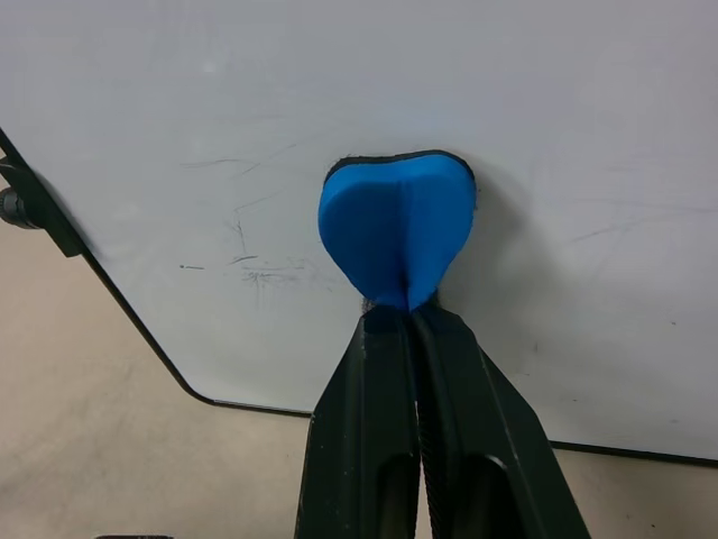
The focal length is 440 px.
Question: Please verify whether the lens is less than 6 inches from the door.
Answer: The camera can't see the door from here.

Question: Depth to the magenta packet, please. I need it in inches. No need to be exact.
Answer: I don't see the magenta packet anywhere in the frame.

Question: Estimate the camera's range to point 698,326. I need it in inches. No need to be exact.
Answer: 4 inches

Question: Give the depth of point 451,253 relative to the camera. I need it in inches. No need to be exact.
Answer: 3 inches

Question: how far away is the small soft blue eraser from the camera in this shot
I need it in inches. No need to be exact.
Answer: 3 inches

